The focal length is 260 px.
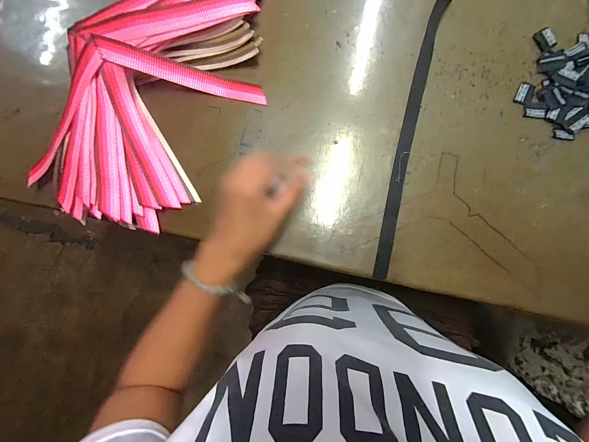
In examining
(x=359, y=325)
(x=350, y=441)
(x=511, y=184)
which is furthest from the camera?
(x=511, y=184)

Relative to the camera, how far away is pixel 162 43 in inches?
12.45

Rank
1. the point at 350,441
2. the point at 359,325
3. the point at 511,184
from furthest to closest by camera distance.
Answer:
the point at 511,184 → the point at 359,325 → the point at 350,441

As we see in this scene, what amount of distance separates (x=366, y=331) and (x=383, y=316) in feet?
0.22

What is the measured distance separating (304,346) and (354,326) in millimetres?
57

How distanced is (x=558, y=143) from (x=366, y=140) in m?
0.22

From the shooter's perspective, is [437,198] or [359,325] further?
[437,198]

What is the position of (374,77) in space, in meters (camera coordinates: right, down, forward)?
(0.102, -0.184, 0.328)

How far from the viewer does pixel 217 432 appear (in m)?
0.15

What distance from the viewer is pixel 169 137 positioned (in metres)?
0.35

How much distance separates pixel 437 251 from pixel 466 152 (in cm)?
12.5

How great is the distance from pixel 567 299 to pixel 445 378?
0.23 m

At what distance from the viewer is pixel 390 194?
1.037 ft

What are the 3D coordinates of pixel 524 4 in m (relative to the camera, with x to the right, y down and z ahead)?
(0.283, -0.266, 0.315)

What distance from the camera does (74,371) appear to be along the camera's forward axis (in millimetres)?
452

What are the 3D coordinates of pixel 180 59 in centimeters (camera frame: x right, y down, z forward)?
(-14.6, -20.5, 32.6)

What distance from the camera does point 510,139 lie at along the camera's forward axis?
0.31m

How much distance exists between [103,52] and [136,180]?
0.15m

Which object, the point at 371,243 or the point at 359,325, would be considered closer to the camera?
the point at 359,325

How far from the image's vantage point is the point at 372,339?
0.21 meters

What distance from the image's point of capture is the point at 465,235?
30.8 cm

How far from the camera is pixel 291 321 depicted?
22.0 cm

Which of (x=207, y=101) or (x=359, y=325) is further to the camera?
(x=207, y=101)
